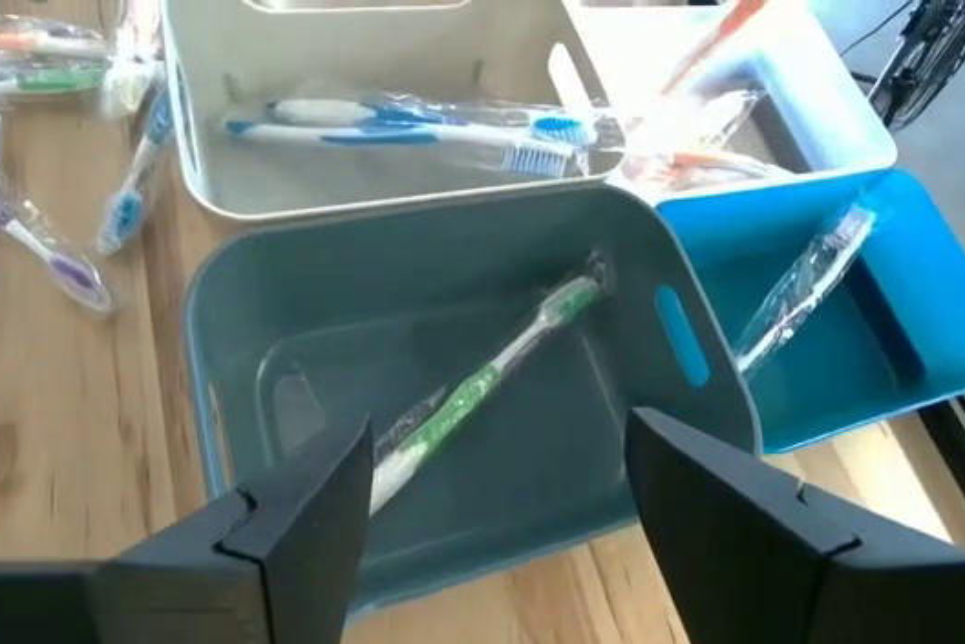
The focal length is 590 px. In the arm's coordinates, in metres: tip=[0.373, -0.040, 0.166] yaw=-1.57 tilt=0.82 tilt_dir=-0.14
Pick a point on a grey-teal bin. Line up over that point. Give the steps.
Grey-teal bin: at (262, 348)
Spot straight below the gripper: (419, 534)
Gap right in the image: about -0.076 m
Gap up in the image: about 0.077 m
Image right, in the arm's axes = (cos(yaw), sin(yaw)) = (cos(-1.57), sin(-1.57)) = (0.001, -1.000)
Image up, in the arm's axes = (-sin(yaw), cos(yaw)) = (1.000, 0.001)
Move = gap right * image right + gap up * image up = -0.076 * (0.001, -1.000) + 0.077 * (1.000, 0.001) = (0.077, 0.076) m
New position = tip + move = (0.373, -0.040) + (0.077, 0.076) = (0.450, 0.036) m
Length of the move = sqrt(0.077^2 + 0.076^2) = 0.108 m
Lined up to begin with (within 0.02 m)? 0.108 >= 0.02, so no
